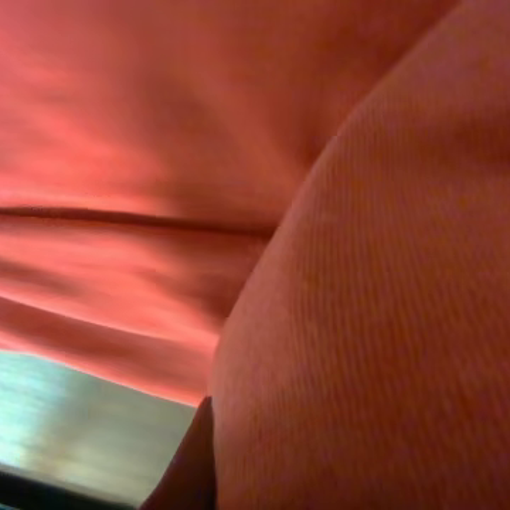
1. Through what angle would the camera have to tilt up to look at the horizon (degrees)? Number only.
49
